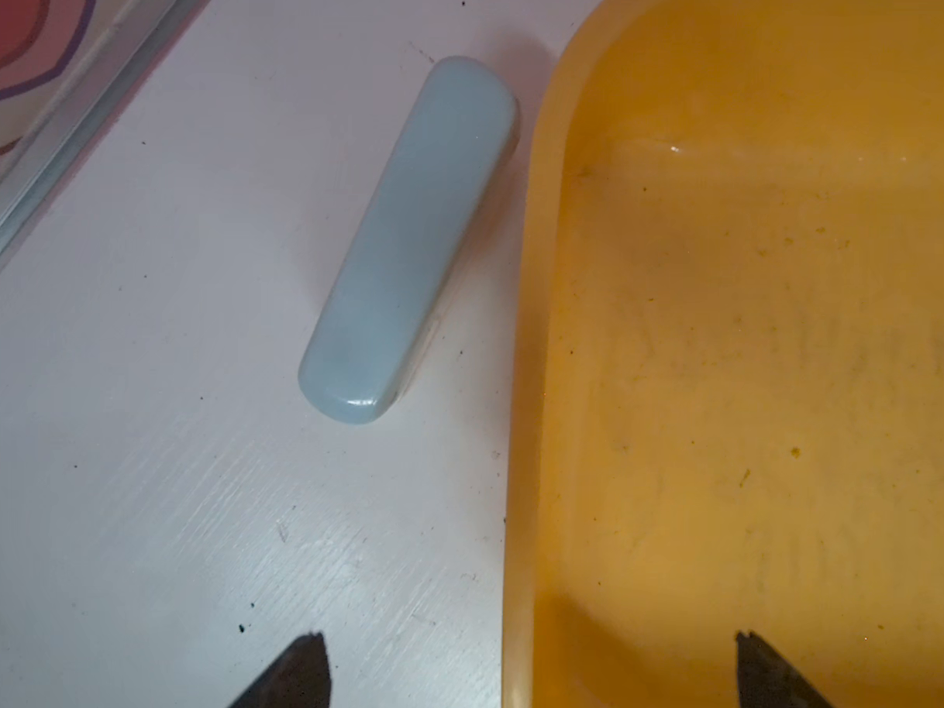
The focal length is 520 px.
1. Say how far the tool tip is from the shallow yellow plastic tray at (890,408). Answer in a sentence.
Right now, the shallow yellow plastic tray is 18.2 cm from the gripper tips.
